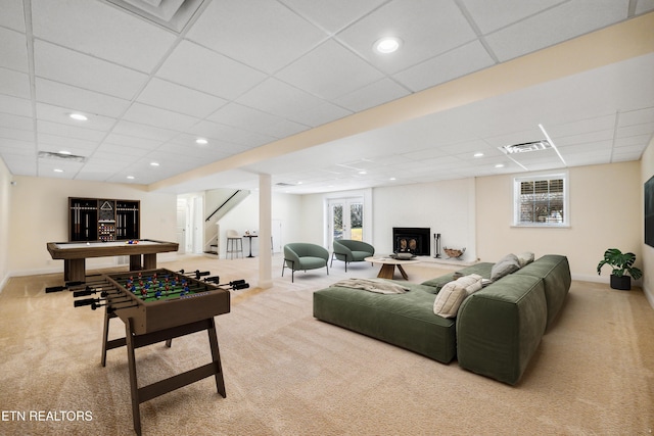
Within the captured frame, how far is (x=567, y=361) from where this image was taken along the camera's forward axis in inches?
104

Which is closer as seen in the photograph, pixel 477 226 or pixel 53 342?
pixel 53 342

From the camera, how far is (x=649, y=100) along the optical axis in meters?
2.60

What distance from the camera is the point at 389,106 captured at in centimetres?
299

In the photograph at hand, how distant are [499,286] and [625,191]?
5.27 meters

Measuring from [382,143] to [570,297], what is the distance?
13.4ft

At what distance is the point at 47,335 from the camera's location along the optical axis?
10.7 ft

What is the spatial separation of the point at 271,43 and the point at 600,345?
13.4ft

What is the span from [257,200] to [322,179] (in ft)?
14.1

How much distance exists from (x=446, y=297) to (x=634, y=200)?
5.58m

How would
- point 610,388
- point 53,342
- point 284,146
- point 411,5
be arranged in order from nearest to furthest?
point 411,5
point 610,388
point 53,342
point 284,146

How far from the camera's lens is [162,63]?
87.4 inches

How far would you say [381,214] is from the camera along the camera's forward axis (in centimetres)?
941

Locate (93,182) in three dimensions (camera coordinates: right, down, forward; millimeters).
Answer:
(-6357, -974, 8031)

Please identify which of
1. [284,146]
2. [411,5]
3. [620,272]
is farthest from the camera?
[620,272]

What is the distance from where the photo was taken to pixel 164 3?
1.67 metres

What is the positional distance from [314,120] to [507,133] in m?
2.32

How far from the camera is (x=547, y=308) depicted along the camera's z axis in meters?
3.05

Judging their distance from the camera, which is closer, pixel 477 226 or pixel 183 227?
pixel 477 226

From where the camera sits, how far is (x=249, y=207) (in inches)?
436

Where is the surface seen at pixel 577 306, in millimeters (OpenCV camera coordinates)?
(3641, 1290, 4281)

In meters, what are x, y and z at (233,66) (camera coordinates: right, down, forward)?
(-0.72, -1.17, 2.27)

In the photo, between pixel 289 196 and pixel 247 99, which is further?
pixel 289 196
